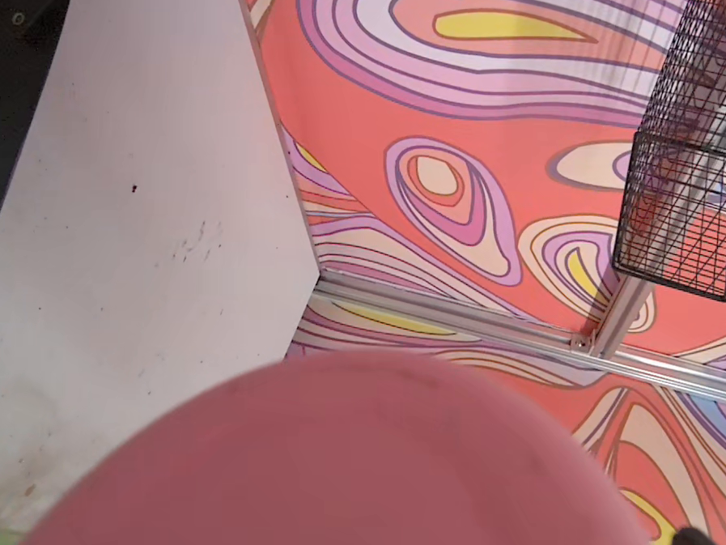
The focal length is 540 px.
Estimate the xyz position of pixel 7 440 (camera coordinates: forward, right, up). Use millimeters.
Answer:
(381, -221, -98)

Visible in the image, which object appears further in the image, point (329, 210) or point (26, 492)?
point (329, 210)

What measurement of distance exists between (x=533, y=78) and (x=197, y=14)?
0.998 feet

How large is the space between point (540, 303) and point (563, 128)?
12.04 inches

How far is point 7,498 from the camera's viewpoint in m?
0.39

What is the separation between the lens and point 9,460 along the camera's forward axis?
38.7cm

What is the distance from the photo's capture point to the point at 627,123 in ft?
1.68

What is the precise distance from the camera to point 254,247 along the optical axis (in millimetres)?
638

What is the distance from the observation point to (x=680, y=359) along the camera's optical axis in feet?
2.47

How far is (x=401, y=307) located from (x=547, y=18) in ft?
1.65

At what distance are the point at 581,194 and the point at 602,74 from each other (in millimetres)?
154

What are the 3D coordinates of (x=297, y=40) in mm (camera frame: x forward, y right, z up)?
(566, -63, 224)

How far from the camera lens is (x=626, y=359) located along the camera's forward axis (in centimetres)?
77.4

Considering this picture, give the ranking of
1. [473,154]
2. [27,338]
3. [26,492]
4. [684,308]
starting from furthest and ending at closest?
1. [684,308]
2. [473,154]
3. [26,492]
4. [27,338]

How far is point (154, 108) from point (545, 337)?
24.32 inches

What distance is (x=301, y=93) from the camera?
62.3 cm

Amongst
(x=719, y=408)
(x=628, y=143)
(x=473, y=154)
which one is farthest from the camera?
(x=719, y=408)

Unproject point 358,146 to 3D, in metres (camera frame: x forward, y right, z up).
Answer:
(0.659, -0.001, 0.143)

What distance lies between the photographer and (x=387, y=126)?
2.034ft

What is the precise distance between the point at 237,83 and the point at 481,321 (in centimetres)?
49.5

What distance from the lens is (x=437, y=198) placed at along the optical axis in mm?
685

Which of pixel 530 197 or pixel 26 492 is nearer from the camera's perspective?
pixel 26 492

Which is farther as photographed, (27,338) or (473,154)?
(473,154)
